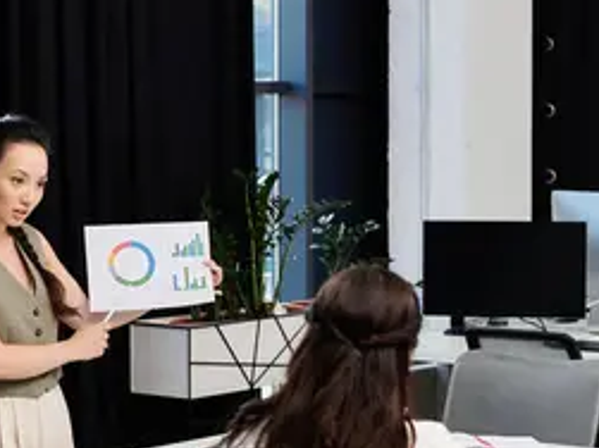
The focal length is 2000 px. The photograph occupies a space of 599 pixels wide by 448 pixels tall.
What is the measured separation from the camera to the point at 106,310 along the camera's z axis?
5.00 meters

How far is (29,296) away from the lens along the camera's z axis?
4.60 meters

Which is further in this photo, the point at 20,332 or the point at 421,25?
the point at 421,25

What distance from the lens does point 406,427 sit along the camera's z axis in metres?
3.03

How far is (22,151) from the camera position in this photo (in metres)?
4.58

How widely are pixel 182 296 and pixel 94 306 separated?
1.24 feet

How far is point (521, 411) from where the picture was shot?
4.96 meters

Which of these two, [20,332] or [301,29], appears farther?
[301,29]

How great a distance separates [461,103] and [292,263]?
943mm

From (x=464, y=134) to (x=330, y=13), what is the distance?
0.75 metres

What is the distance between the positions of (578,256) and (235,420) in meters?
3.50

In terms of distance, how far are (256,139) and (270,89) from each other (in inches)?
9.9

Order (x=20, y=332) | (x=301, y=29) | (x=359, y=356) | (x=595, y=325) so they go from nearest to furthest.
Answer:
(x=359, y=356)
(x=20, y=332)
(x=595, y=325)
(x=301, y=29)

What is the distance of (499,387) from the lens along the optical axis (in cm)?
501

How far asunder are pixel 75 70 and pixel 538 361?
2.48 metres

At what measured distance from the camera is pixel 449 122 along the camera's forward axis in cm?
808

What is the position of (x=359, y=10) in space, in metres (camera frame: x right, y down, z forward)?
(0.25, -0.88, 8.31)

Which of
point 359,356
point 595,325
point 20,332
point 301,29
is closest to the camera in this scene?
point 359,356

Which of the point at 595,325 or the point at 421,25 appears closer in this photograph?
the point at 595,325

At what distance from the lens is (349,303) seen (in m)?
3.01

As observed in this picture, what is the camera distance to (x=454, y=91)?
8.07 meters

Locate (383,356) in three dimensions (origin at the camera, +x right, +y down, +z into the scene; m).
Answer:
(0.13, 0.20, 3.02)

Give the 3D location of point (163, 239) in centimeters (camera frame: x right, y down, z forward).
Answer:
(-36, 4, 525)
